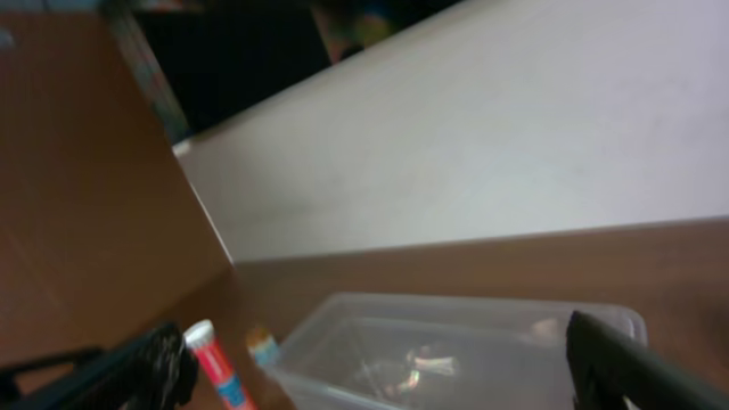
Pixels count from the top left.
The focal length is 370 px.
Q1. The white cap closer than 20 centimetres to the fingertips? Reply YES or NO.
A1. NO

